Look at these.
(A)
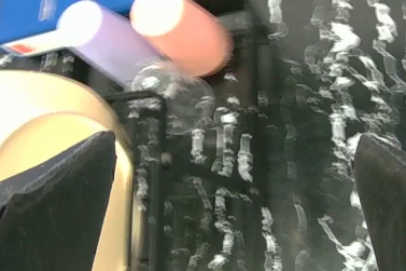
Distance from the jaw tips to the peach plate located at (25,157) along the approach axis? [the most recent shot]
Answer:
Approximately 0.04 m.
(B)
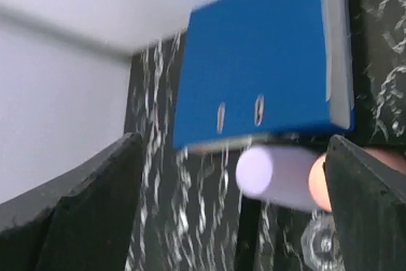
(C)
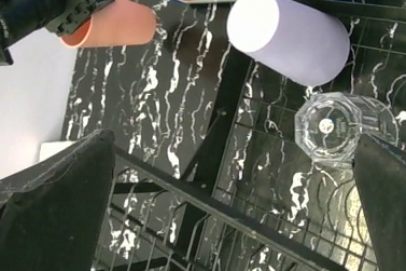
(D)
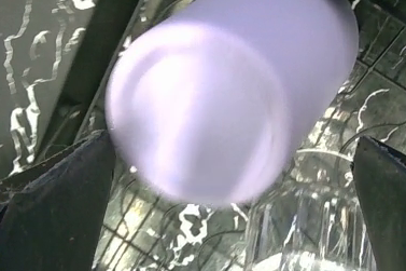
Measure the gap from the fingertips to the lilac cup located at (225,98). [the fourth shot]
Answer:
Approximately 0.03 m.
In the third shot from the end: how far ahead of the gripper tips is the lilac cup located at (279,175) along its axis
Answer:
Approximately 0.16 m.
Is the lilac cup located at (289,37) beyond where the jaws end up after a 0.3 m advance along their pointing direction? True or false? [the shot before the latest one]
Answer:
False.
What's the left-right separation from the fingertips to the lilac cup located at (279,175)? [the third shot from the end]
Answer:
Right: 0.06 m.
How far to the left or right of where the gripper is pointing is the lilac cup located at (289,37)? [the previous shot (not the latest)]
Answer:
Right: 0.05 m.
